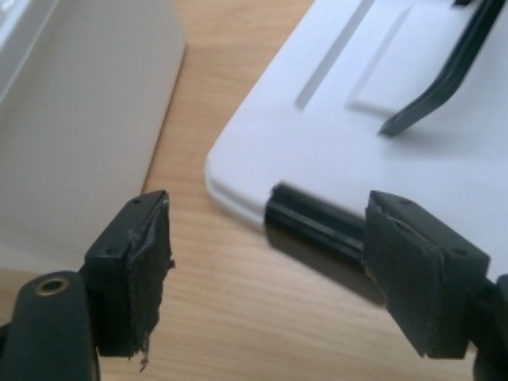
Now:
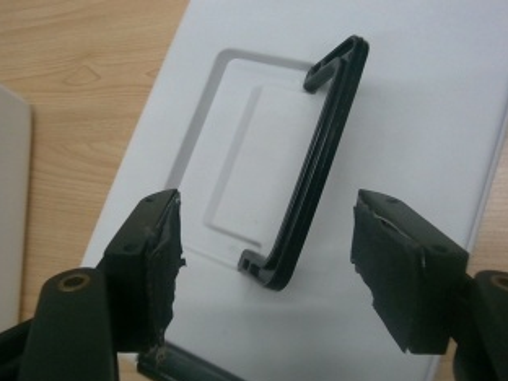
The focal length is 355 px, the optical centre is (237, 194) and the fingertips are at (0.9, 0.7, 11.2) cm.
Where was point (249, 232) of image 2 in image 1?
[393, 103]
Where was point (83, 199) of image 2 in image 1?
[219, 106]
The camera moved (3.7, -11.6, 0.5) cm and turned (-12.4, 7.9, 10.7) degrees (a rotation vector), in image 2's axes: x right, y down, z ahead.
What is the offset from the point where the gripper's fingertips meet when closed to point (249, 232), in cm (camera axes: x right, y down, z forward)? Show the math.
In image 1: (393, 103)
Lens distortion: small
With the camera's turn undone = (393, 103) rotated by (12.4, -7.9, -10.7) degrees = (322, -3)
Shift in y = -3 - 232 = -235 px
Pixels from centre = -3 - 194 = -197 px
Depth = (focal length · move down - pixels from centre · move ahead) / shift = (355 · (-11.6) - (-197) · 0.5) / (-235) = (-4118 - (-98.5)) / (-235) = -4019.5 / (-235) = 17.1 cm
Right of the camera = (x - centre x) · depth / focal length = (249 - 237) · 17.1 / 355 = 0.6 cm
Down from the camera = (y - centre y) · depth / focal length = (232 - 194) · 17.1 / 355 = 1.8 cm
From the fingertips = (right, down, depth) - fingertips = (0.6, 1.8, 17.1) - (0.9, 0.7, 11.2) = (-0.3, 1.1, 5.9) cm
Would closing now pinch that exact spot? no
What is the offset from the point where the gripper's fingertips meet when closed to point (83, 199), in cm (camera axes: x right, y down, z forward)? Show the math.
In image 1: (219, 106)
Lens distortion: small
With the camera's turn undone = (219, 106) rotated by (12.4, -7.9, -10.7) degrees = (140, 26)
Shift in y = 26 - 199 = -173 px
Pixels from centre = 26 - 194 = -168 px
Depth = (focal length · move down - pixels from centre · move ahead) / shift = (355 · (-11.6) - (-168) · 0.5) / (-173) = (-4118 - (-84)) / (-173) = -4034 / (-173) = 23.3 cm
Right of the camera = (x - centre x) · depth / focal length = (83 - 237) · 23.3 / 355 = -10.1 cm
Down from the camera = (y - centre y) · depth / focal length = (199 - 194) · 23.3 / 355 = 0.3 cm
From the fingertips = (right, down, depth) - fingertips = (-10.1, 0.3, 23.3) - (0.9, 0.7, 11.2) = (-11.0, -0.4, 12.1) cm
Would closing now pinch that exact spot? no
